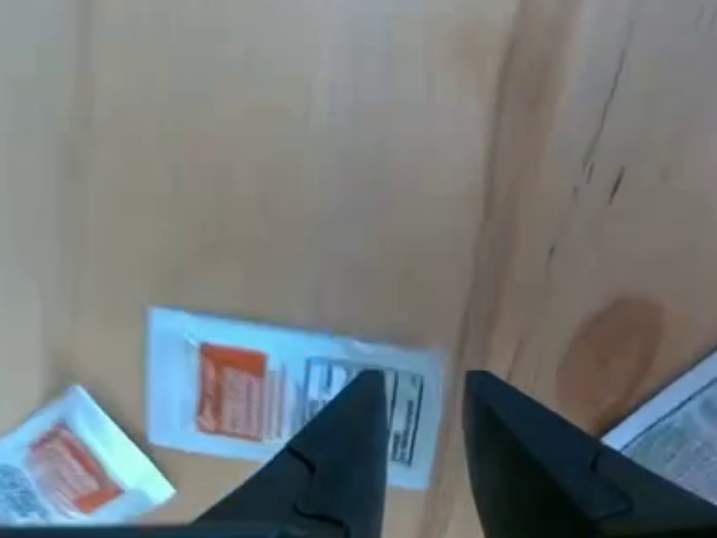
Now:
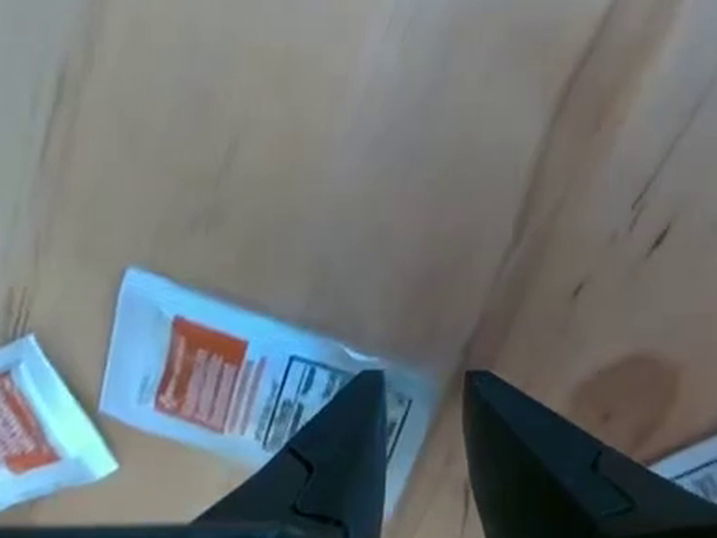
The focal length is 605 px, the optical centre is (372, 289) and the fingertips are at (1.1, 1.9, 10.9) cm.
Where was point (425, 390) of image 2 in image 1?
[435, 366]
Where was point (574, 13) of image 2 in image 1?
[494, 11]
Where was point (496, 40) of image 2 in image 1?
[430, 49]
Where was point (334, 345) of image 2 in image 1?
[344, 341]
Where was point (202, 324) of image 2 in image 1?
[224, 346]
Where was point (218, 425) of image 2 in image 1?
[256, 434]
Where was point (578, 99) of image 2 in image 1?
[513, 87]
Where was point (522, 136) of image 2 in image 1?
[471, 127]
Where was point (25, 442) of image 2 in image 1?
[89, 483]
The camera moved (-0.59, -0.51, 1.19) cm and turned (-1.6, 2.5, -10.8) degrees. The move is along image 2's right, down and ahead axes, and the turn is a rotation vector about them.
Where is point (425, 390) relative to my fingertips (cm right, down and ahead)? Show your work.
Match in image 1: (435, 366)
Lens distortion: small
Corrected for the turn = (435, 366) rotated by (1.6, -2.5, 10.8) degrees = (395, 357)
Disparity in y = 357 - 390 = -33 px
Pixels from centre = 357 - 289 = 68 px
Depth = (focal length · move down - pixels from centre · move ahead) / disparity = (605 · (-0.51) - 68 · 1.19) / (-33) = (-308.55 - 80.92) / (-33) = -389.47 / (-33) = 11.8 cm
Right of the camera = (x - centre x) · depth / focal length = (425 - 372) · 11.8 / 605 = 1.0 cm
Down from the camera = (y - centre y) · depth / focal length = (390 - 289) · 11.8 / 605 = 2.0 cm
From the fingertips = (right, down, depth) - fingertips = (1.0, 2.0, 11.8) - (1.1, 1.9, 10.9) = (-0.1, 0.1, 0.9) cm
Between the fingers? maybe
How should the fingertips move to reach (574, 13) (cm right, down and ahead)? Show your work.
Match in image 1: (494, 11)
Lens distortion: small
Corrected for the turn = (494, 11) rotated by (1.6, -2.5, 10.8) degrees = (520, 19)
Disparity in x = 520 - 574 = -54 px
Pixels from centre = 520 - 372 = 148 px
Depth = (focal length · move right - pixels from centre · move ahead) / disparity = (605 · (-0.59) - 148 · 1.19) / (-54) = (-356.95 - 176.12) / (-54) = -533.07 / (-54) = 9.9 cm
Right of the camera = (x - centre x) · depth / focal length = (574 - 372) · 9.9 / 605 = 3.3 cm
Down from the camera = (y - centre y) · depth / focal length = (13 - 289) · 9.9 / 605 = -4.5 cm
From the fingertips = (right, down, depth) - fingertips = (3.3, -4.5, 9.9) - (1.1, 1.9, 10.9) = (2.2, -6.4, -1.0) cm
Between the fingers? no
